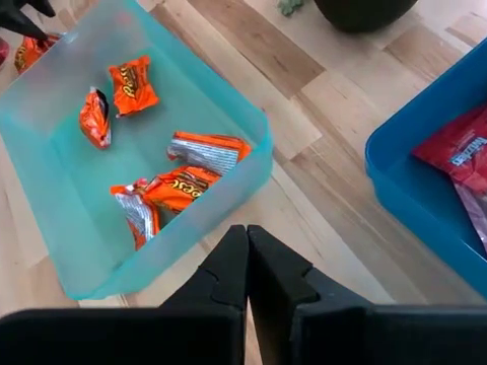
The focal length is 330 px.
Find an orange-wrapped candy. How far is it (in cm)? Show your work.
Position in the image: (134, 96)
Opposite edges: (114, 90), (149, 82)
Span in pixels = √((149 - 114)² + (90 - 82)²) = 36 px
True span ≈ 3.7 cm
Distance from the camera = focal length × true span / span in pixels = 330 × 3.7 / 36 = 33.9 cm
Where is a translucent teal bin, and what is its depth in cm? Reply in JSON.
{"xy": [68, 171], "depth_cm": 36.1}
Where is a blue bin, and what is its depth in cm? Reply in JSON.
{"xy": [425, 212], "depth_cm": 17.4}
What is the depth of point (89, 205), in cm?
33.5
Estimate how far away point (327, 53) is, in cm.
30.3
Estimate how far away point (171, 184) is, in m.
0.275
